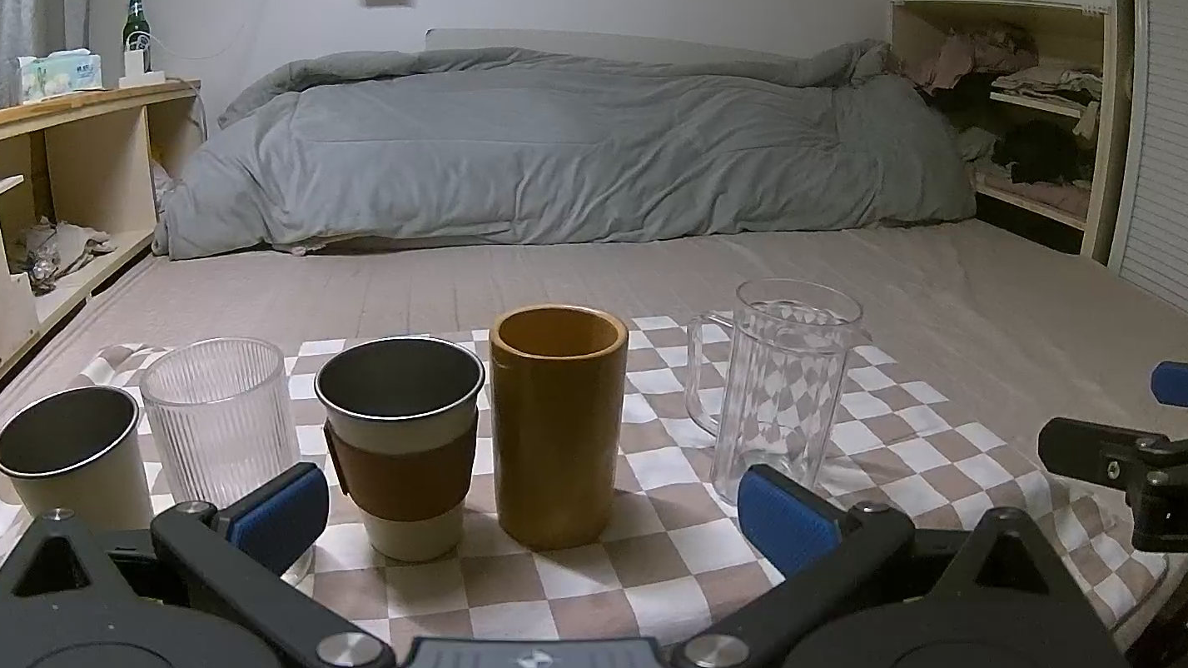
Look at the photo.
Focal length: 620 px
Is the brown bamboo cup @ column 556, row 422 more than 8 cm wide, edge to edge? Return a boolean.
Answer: False
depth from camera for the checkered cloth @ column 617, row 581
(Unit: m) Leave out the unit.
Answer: 0.303
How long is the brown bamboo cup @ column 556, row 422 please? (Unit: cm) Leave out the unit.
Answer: 13.6
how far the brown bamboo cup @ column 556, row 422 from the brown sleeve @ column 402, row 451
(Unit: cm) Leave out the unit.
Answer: 7.5
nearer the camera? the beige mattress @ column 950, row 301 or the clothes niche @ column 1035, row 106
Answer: beige mattress
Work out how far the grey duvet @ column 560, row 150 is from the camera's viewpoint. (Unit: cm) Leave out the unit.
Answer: 115.1
